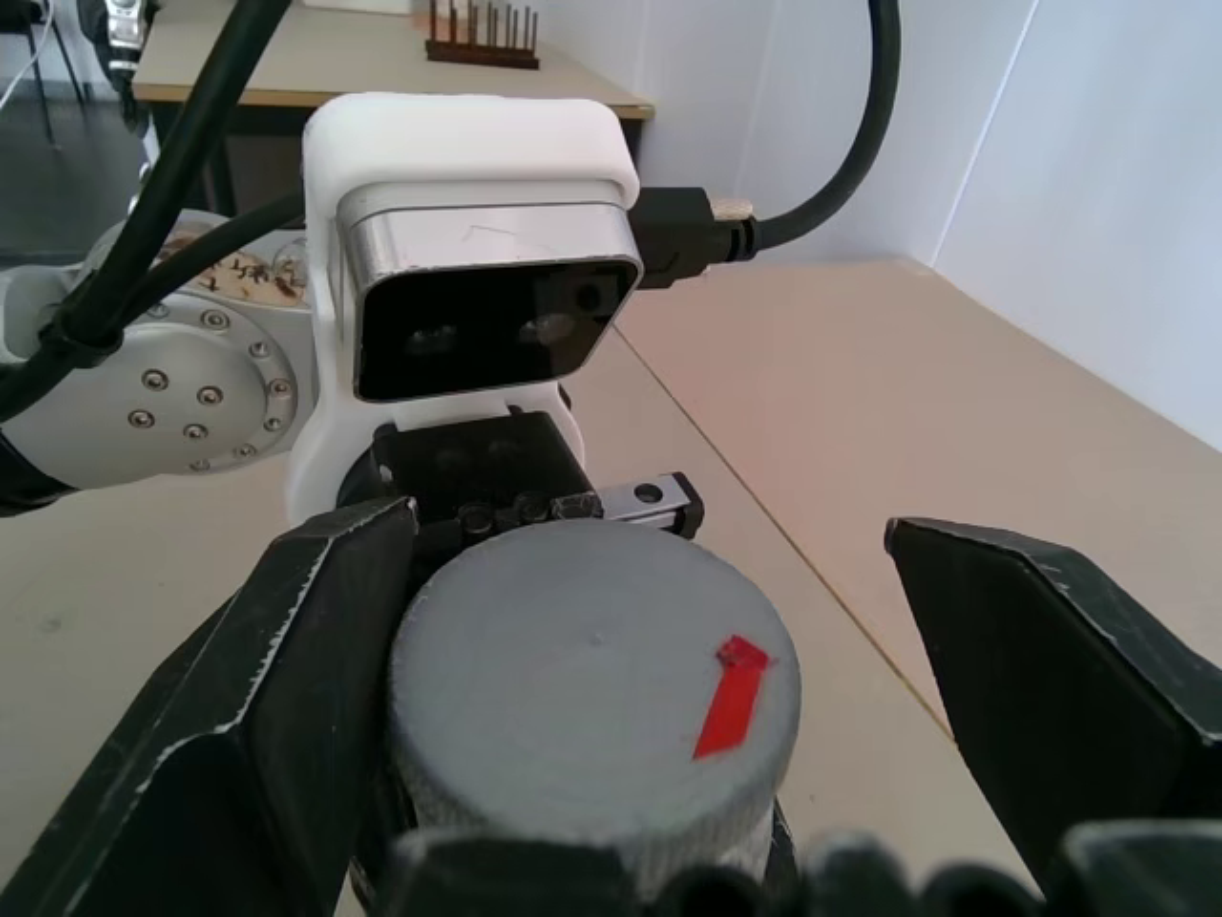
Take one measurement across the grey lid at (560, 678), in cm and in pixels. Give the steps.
Real span ≈ 4.3 cm
Endpoints: (393, 646), (796, 725)
Span in the image = √((796 - 393)² + (725 - 646)²) = 411 px
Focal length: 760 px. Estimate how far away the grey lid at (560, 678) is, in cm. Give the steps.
Depth = focal length × real span / span in the image = 760 × 4.3 / 411 = 8.0 cm
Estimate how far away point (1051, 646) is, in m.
0.070
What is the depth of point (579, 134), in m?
0.107
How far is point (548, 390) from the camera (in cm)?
15.6
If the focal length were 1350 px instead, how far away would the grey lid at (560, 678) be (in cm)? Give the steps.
Depth = focal length × real span / span in the image = 1350 × 4.3 / 411 = 14.1 cm
